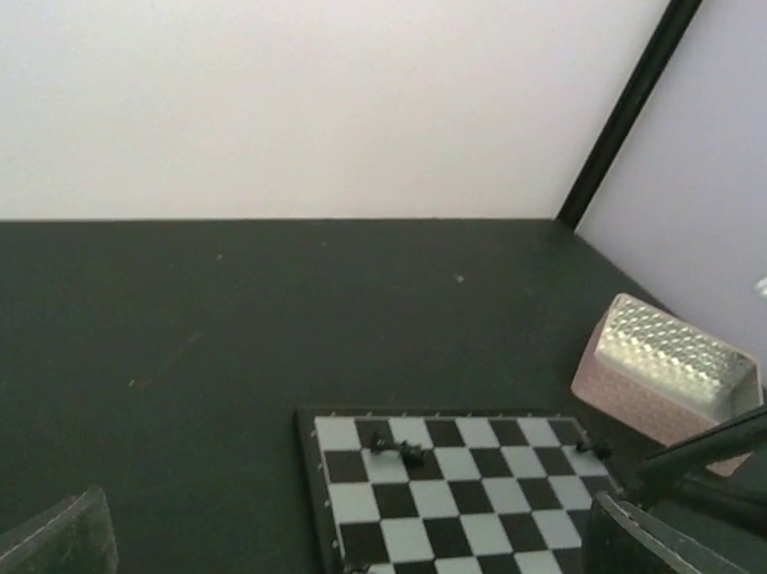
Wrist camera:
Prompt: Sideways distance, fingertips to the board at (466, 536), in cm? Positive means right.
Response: 8.2

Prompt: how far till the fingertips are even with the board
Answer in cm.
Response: 23.6

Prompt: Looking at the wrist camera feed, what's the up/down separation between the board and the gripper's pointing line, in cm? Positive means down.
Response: 23.8

